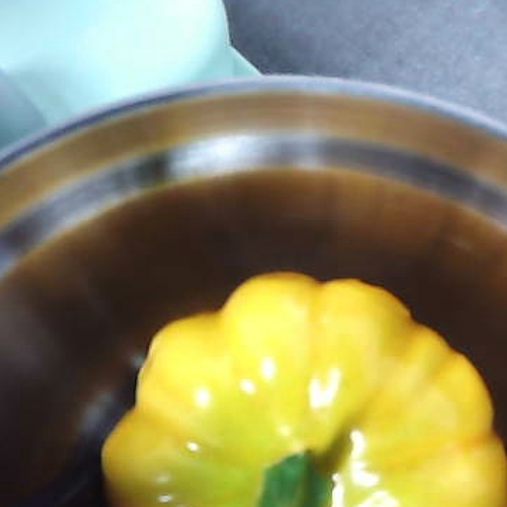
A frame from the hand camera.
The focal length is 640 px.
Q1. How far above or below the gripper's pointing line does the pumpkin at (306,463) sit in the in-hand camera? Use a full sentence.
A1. In the eye-in-hand camera, the up/down gap between the gripper's aim and the pumpkin at (306,463) is 1.7 cm up.

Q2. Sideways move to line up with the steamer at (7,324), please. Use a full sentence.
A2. The sideways correction needed to align the end effector with the steamer at (7,324) is 5.3 cm left.

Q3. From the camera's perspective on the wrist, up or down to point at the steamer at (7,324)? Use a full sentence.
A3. In the gripper's camera frame, the direction toward the steamer at (7,324) is up.

